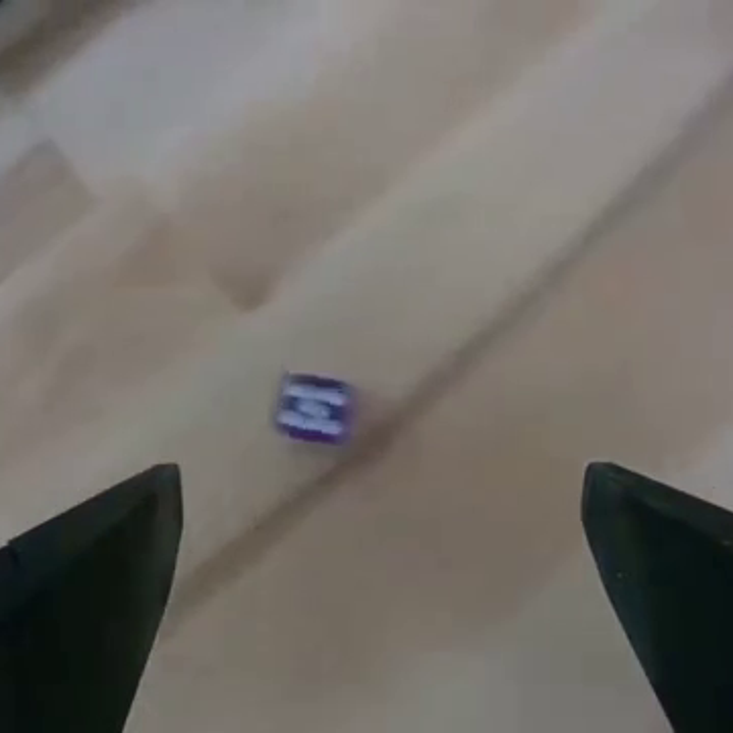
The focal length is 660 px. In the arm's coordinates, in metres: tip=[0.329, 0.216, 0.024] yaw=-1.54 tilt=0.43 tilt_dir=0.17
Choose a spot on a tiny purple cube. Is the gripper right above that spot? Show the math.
Tiny purple cube: at (314, 408)
Spot straight below the gripper: (384, 471)
Gap right in the image ≈ -0.015 m
Gap up in the image ≈ 0.014 m
Image right, in the arm's axes = (cos(yaw), sin(yaw)) = (cos(-1.54), sin(-1.54)) = (0.031, -1.000)
Image up, in the arm's axes = (-sin(yaw), cos(yaw)) = (1.000, 0.031)
Move = gap right · image right + gap up · image up = -0.015 · (0.031, -1.000) + 0.014 · (1.000, 0.031) = (0.014, 0.015) m
Target = tip + move = (0.329, 0.216) + (0.014, 0.015) = (0.343, 0.231) m
Length of the move = √(0.014² + 0.015²) = 0.021 m
Lined up (within 0.02 m)? 0.021 ≥ 0.02, so no
